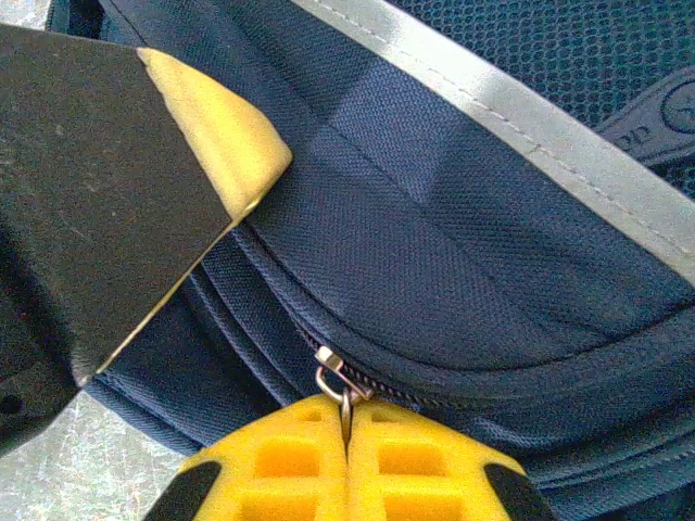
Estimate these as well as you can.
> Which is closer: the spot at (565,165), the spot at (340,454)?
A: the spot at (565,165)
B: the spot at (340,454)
B
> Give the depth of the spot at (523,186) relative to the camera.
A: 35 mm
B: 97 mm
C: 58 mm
B
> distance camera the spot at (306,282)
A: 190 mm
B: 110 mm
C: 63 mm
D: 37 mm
B
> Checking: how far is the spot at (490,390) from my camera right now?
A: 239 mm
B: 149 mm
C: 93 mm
C
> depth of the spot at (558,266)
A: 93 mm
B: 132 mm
A
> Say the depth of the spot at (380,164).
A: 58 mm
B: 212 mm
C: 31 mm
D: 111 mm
D
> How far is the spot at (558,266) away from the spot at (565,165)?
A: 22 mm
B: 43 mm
A
